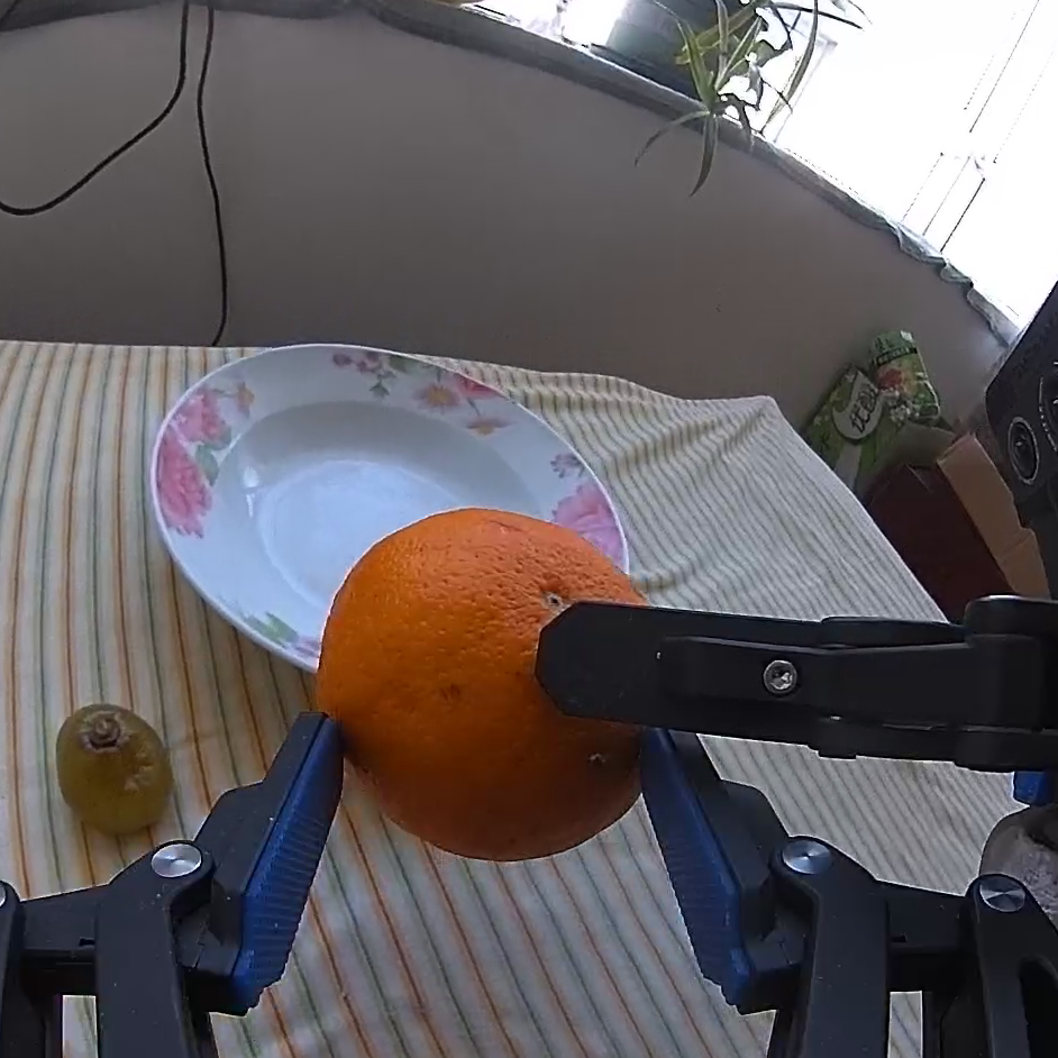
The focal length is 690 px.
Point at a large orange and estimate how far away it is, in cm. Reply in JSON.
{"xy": [484, 683], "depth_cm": 11.0}
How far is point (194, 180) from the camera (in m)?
0.399
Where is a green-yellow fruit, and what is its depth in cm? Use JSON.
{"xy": [116, 773], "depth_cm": 14.2}
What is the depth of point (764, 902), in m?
0.071
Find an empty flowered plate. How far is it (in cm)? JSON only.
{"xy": [237, 430], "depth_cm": 24.7}
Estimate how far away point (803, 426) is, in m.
0.873
